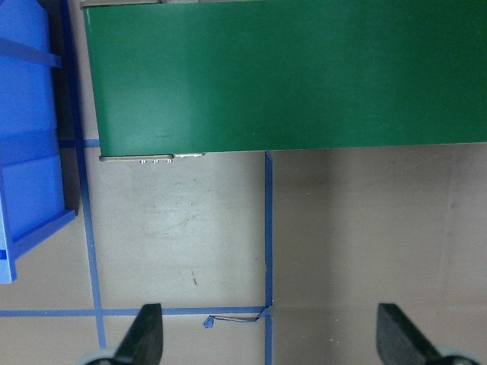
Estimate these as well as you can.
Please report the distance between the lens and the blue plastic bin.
The distance from the camera to the blue plastic bin is 38.4 cm.
